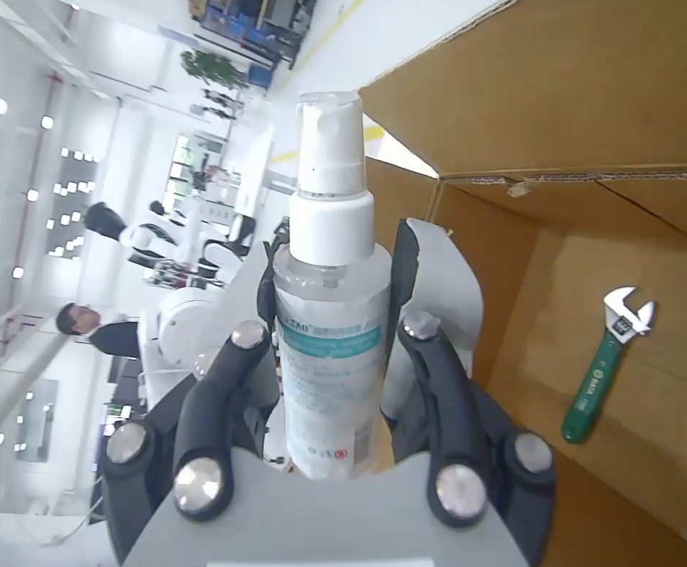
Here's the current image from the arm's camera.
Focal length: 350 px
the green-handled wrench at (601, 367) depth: 0.3 m.
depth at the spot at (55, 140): 5.4 m.
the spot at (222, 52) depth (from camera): 5.0 m.
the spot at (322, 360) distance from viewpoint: 0.1 m.
